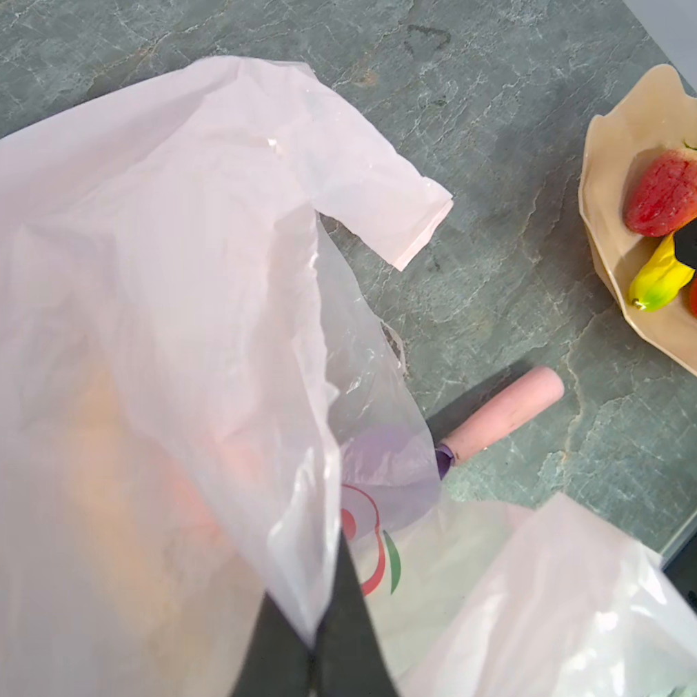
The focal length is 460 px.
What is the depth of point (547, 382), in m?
0.322
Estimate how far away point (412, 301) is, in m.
0.345
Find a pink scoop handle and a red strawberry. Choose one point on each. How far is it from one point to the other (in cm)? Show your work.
Pink scoop handle: at (536, 391), depth ≈ 32.0 cm
Red strawberry: at (678, 187), depth ≈ 35.0 cm
Difference across the image ≈ 18.5 cm
Depth difference = 35.0 - 32.0 = 3.0 cm
Total distance = √(difference across the image² + depth difference²) = √(18.5² + 3.0²) = 18.7 cm
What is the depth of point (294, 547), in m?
0.083
